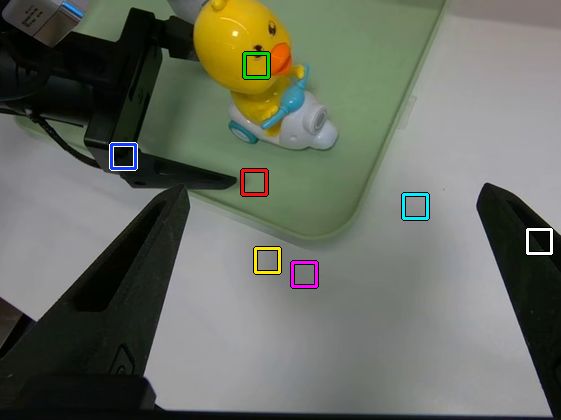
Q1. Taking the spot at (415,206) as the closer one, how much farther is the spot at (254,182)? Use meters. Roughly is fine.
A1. Behind the spot at (415,206), at a greater camera distance, sits the spot at (254,182), by 0.04 m.

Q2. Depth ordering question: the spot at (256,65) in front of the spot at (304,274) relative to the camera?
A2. Yep

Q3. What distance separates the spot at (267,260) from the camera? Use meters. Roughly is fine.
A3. Relative to the camera, the spot at (267,260) sits at a depth of 0.28 m.

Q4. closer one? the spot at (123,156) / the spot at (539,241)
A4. Of the spot at (123,156) and the spot at (539,241), the shallower in depth is the spot at (539,241).

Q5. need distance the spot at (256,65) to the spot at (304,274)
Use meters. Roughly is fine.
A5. Taking depth into account, the spot at (256,65) and the spot at (304,274) are 0.14 m apart.

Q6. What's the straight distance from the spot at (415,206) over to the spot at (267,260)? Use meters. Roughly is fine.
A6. The spot at (415,206) and the spot at (267,260) are 0.11 m apart.

